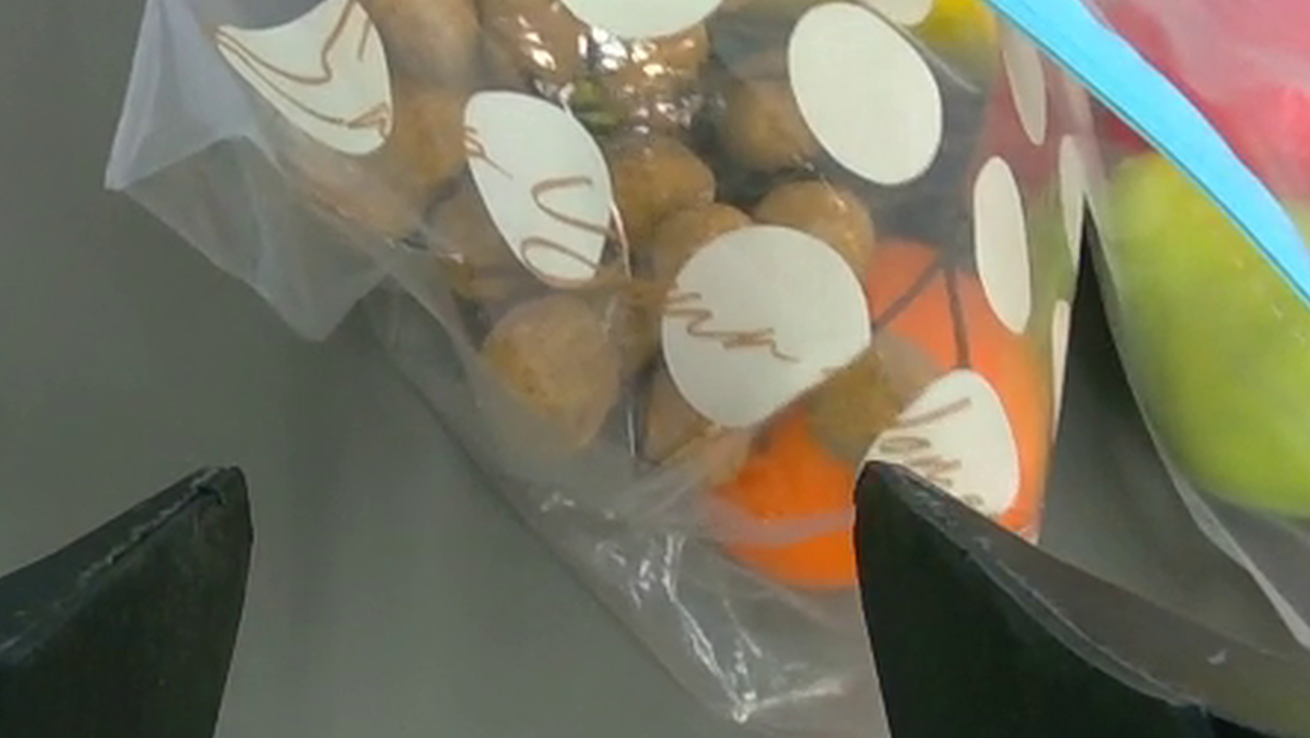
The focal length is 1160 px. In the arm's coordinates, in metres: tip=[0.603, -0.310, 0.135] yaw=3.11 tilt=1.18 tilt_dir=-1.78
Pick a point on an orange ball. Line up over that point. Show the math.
Orange ball: at (792, 482)
Going straight down, the gripper lands at: (359, 559)
Error right in the image: about 0.052 m
Error up in the image: about 0.008 m
Image right, in the arm's axes = (cos(yaw), sin(yaw)) = (cos(3.11), sin(3.11)) = (-1.000, 0.032)
Image up, in the arm's axes = (-sin(yaw), cos(yaw)) = (-0.032, -1.000)
Move = error right * image right + error up * image up = 0.052 * (-1.000, 0.032) + 0.008 * (-0.032, -1.000) = (-0.052, -0.006) m
Target = tip + move = (0.603, -0.310) + (-0.052, -0.006) = (0.551, -0.316) m
Distance to move = sqrt((-0.052)^2 + (-0.006)^2) = 0.052 m
Lined up already (within 0.02 m)? 0.052 >= 0.02, so no
